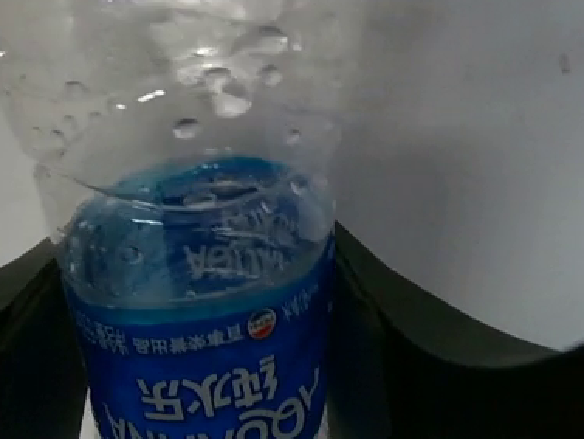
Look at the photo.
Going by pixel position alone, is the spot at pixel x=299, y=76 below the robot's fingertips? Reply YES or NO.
NO
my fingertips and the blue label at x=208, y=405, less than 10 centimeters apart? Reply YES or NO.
YES
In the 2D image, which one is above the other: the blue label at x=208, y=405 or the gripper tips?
the gripper tips
